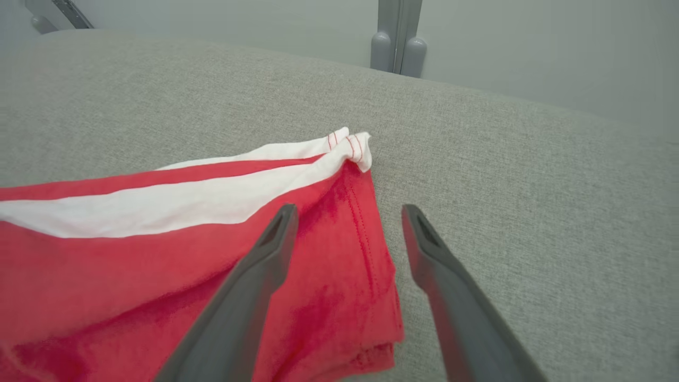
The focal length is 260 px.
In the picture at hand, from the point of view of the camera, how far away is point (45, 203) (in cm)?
16.7

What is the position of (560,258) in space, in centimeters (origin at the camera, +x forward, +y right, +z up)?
(16.1, 14.0, -4.3)

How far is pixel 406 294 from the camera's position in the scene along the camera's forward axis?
156 mm

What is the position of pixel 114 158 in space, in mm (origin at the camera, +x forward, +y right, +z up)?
(219, -191, 27)

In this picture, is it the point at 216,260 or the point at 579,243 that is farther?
the point at 579,243

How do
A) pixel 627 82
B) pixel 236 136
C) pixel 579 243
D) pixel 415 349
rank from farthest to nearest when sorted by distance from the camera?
pixel 627 82, pixel 236 136, pixel 579 243, pixel 415 349

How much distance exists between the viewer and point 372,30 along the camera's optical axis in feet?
1.608

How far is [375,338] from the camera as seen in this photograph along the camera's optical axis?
0.135 meters

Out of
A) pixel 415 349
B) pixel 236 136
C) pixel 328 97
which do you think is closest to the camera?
pixel 415 349

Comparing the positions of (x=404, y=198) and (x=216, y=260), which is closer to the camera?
(x=216, y=260)

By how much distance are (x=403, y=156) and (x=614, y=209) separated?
0.150 metres

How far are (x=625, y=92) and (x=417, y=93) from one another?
0.430 m

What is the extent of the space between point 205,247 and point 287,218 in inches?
3.22

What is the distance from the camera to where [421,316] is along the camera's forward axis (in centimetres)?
15.0

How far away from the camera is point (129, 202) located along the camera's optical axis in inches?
6.66

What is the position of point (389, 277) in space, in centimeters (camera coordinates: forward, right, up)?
(15.2, 2.9, -5.1)

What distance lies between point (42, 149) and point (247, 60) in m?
0.212

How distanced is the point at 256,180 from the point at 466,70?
47.8 cm

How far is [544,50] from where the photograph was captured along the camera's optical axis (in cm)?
40.5

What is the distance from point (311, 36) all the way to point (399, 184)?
49.1cm

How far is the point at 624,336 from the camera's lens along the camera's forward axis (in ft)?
0.455

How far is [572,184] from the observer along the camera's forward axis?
0.185 meters

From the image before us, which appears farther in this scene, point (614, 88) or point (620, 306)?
point (614, 88)
